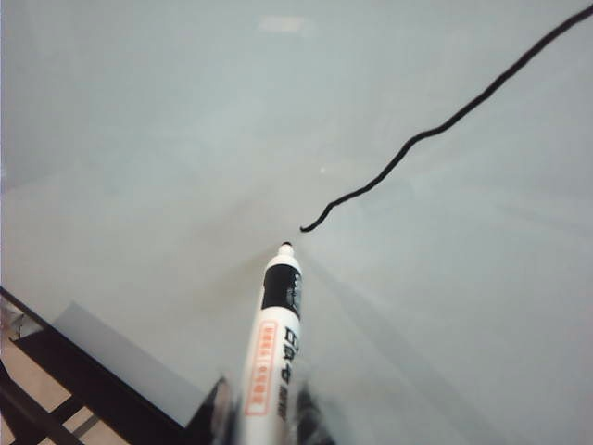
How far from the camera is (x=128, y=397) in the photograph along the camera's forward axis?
422 millimetres

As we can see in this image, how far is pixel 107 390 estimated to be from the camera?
0.43 metres

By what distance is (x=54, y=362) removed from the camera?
455 millimetres

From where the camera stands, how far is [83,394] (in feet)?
1.39

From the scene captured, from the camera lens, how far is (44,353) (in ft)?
1.52

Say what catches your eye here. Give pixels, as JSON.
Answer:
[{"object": "pen", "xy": [275, 344]}]

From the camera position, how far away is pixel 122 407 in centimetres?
41.2
